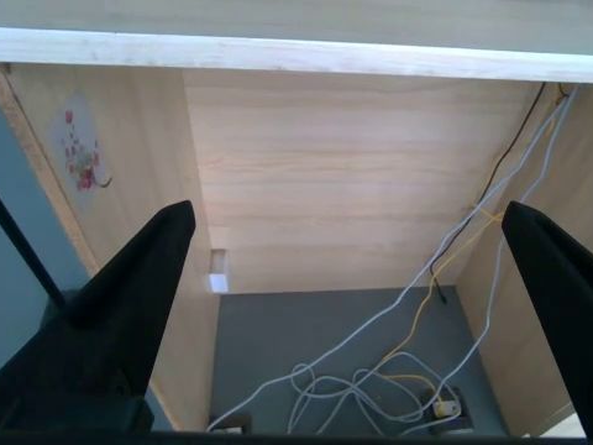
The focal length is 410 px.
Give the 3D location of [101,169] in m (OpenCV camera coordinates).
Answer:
(-0.171, -0.045, 0.386)

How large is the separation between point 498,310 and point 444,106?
21.81 inches

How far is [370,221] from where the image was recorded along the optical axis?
1.072 m

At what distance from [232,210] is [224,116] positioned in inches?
9.72

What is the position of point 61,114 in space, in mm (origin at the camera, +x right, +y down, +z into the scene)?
(-167, -76, 315)

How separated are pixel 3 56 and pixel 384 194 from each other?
857 millimetres

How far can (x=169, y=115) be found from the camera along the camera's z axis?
671 mm

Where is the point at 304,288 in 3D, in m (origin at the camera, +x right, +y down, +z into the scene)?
(0.025, 0.202, 1.246)

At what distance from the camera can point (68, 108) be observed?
328mm

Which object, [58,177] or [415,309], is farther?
[415,309]

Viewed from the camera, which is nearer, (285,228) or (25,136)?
(25,136)

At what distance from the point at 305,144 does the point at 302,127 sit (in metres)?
0.040

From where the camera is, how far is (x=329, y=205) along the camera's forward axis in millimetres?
1020

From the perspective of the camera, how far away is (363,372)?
1.099 m

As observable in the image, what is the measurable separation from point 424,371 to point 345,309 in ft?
0.890

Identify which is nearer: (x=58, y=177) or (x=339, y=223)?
(x=58, y=177)

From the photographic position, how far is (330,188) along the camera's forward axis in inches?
38.58

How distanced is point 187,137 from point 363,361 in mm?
730

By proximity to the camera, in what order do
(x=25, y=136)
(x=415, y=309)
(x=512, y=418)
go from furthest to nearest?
(x=415, y=309) > (x=512, y=418) > (x=25, y=136)

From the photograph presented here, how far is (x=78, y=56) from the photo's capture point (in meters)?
0.232

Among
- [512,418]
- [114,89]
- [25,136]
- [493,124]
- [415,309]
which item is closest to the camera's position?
[25,136]

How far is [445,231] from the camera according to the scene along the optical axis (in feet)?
3.656

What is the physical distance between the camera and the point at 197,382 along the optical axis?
35.16 inches
